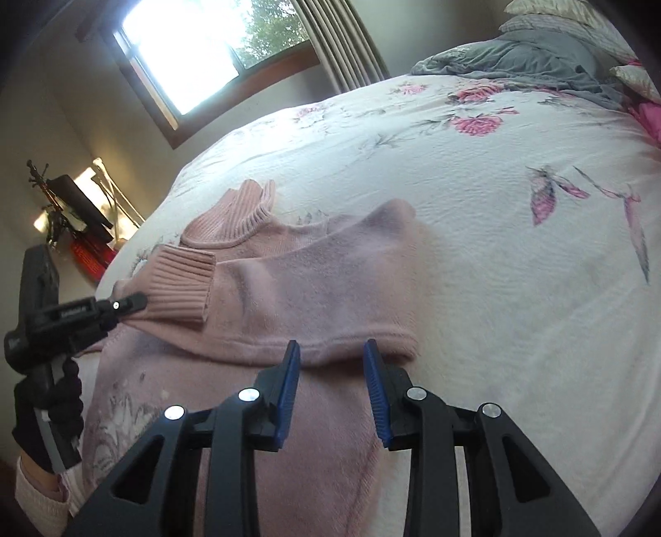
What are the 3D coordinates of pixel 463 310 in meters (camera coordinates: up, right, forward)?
(-0.021, 0.097, 0.166)

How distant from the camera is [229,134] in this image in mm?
882

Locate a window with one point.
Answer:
(198, 46)

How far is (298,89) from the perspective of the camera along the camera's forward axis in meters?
1.346

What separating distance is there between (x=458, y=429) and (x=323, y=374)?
0.135 m

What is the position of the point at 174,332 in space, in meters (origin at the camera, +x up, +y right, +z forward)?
(-0.056, -0.172, 0.240)

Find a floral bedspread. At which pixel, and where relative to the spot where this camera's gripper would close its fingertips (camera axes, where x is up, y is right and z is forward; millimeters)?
[475, 198], offset (118, 142, 81)

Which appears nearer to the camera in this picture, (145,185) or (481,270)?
(481,270)

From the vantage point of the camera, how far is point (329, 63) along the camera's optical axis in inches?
43.74

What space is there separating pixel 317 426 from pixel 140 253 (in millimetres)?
550

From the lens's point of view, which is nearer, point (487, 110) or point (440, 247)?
point (440, 247)

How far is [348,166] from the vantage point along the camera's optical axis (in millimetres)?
359

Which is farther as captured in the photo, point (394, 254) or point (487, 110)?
point (487, 110)

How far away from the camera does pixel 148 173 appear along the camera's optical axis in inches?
70.17

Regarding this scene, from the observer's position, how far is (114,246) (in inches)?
67.43

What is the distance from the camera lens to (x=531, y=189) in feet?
0.583

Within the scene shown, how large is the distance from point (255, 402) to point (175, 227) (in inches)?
20.60

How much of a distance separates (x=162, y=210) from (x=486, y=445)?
0.794 metres

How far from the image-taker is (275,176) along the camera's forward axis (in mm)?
445
